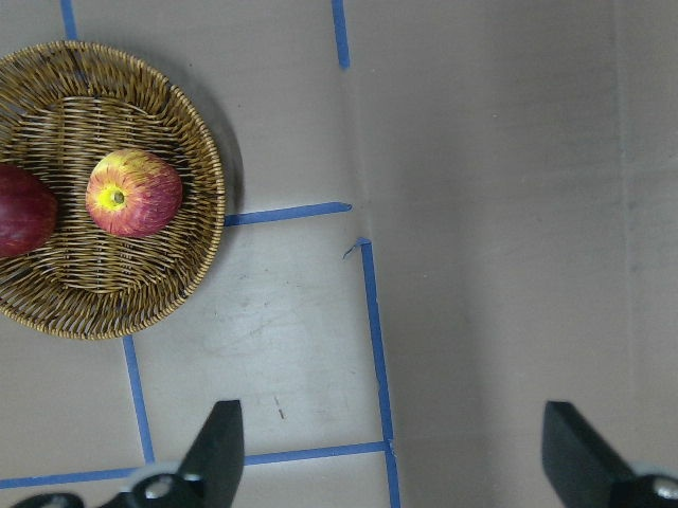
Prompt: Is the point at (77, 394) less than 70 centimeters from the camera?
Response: Yes.

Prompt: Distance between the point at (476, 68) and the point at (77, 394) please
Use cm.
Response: Estimated: 48 centimeters.

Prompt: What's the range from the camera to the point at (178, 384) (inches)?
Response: 18 inches, roughly.

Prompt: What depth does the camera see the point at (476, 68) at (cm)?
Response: Approximately 43 centimeters.

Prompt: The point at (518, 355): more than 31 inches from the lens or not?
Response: No.

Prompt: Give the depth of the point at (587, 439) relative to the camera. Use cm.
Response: It's about 12 centimeters away.

